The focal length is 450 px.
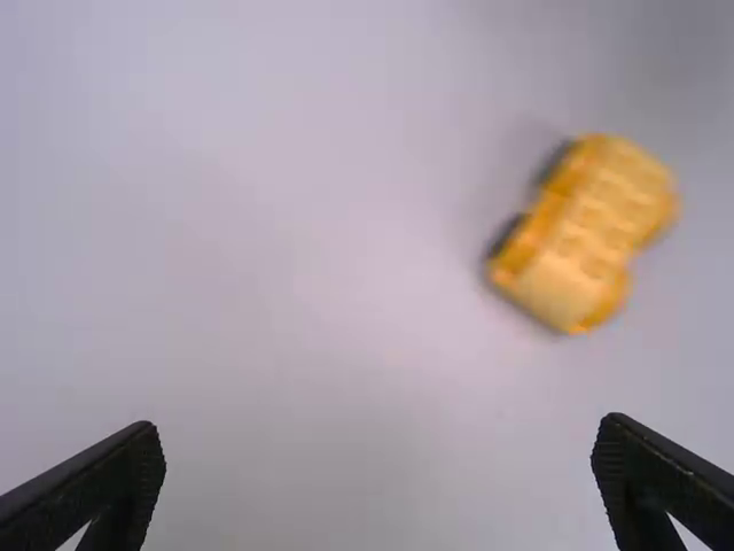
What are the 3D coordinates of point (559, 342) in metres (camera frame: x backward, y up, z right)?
(-0.223, -0.031, 0.091)

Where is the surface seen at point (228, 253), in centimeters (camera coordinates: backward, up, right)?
(-21.8, 1.3, -7.2)

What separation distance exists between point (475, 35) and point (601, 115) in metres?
0.084

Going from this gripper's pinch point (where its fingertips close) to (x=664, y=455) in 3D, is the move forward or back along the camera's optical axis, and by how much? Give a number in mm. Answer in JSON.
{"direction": "back", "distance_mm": 22}

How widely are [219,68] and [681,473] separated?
10.04 inches

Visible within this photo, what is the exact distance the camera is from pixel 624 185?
0.648 feet

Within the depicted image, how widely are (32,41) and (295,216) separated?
166 millimetres

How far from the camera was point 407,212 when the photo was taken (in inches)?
9.01

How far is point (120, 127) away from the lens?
0.741ft

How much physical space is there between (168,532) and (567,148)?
0.887 ft

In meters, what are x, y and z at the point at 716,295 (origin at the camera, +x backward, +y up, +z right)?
(-0.233, -0.008, 0.178)

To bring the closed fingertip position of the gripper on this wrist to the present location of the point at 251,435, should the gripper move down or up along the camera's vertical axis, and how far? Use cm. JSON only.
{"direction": "down", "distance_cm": 3.7}

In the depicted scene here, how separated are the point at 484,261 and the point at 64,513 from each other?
0.195m

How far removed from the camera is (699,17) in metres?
0.262

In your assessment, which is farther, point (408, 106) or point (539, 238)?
point (408, 106)

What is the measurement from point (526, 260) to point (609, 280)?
0.114 feet

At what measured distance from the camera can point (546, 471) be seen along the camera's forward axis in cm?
21.1

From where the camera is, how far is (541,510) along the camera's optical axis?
0.682 ft

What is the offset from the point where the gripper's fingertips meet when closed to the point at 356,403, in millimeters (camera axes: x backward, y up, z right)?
(-116, -24, -10)

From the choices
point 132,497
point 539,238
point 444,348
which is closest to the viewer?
point 132,497

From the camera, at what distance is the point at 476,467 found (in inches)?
8.23

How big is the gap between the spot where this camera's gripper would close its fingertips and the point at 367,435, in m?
0.120

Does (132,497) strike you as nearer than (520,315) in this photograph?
Yes

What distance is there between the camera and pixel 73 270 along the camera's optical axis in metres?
0.212

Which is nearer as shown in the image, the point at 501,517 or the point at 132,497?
the point at 132,497

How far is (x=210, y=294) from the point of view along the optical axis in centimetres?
21.4

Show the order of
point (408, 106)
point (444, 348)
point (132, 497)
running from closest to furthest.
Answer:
point (132, 497), point (444, 348), point (408, 106)
